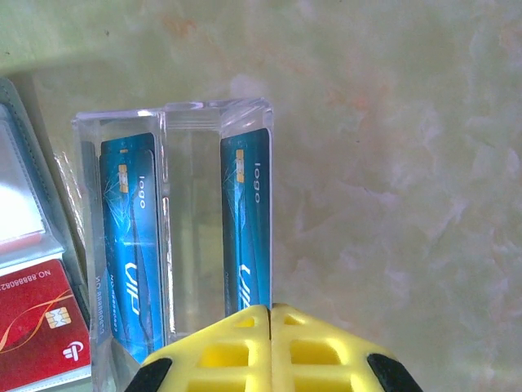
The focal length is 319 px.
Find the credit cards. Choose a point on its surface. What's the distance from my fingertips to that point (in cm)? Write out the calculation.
Where the fingertips would meet: at (269, 320), depth ~ 9.3 cm
Credit cards: at (130, 245), depth ~ 13.7 cm
Ahead = object depth - fingertip depth = 13.7 - 9.3 = 4.4 cm
Right of the fingertips ~ -5.9 cm
Down from the fingertips ~ -1.5 cm
Distance = sqrt(ahead**2 + right**2 + down**2) = sqrt(4.4**2 + (-5.9)**2 + (-1.5)**2) = 7.5 cm
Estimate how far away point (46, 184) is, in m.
0.152
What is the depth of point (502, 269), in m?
0.159
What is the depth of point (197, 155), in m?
0.150
